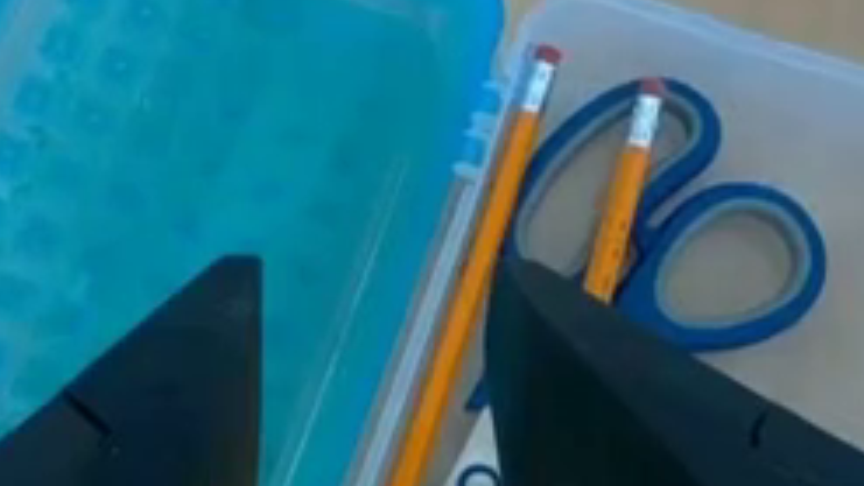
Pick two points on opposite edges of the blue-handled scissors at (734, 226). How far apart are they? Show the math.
Actual size ≈ 4.7 cm
Edge pixels: (640, 205), (824, 248)
Apparent size = sqrt((824 - 640)^2 + (248 - 205)^2) = 189 px
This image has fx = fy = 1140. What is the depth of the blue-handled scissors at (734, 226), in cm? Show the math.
Distance = focal length * actual size / apparent size = 1140 * 4.7 / 189 = 28.3 cm
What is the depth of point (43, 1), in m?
0.317
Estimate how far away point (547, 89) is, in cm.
29.9
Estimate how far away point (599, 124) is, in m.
0.300
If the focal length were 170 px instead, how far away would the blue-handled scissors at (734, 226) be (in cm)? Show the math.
Distance = focal length * actual size / apparent size = 170 * 4.7 / 189 = 4.2 cm
